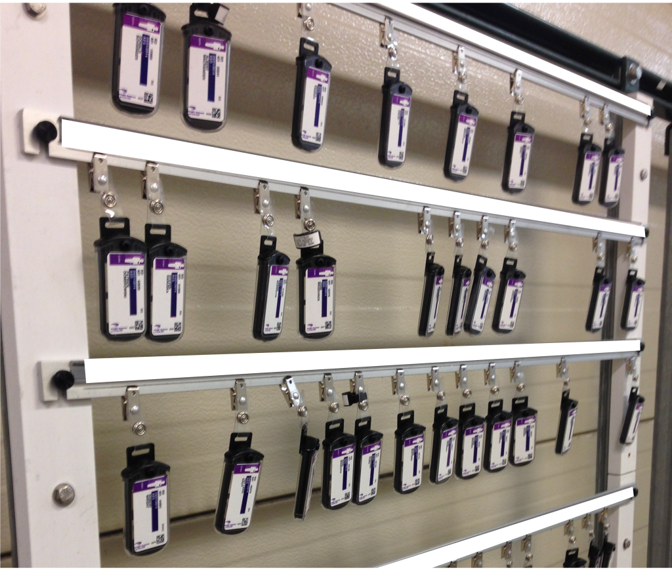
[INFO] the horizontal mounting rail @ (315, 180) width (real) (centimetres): 3
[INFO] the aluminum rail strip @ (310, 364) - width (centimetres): 3
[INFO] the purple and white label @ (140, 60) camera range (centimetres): 61
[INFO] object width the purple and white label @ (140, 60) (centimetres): 4
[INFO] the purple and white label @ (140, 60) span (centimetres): 8
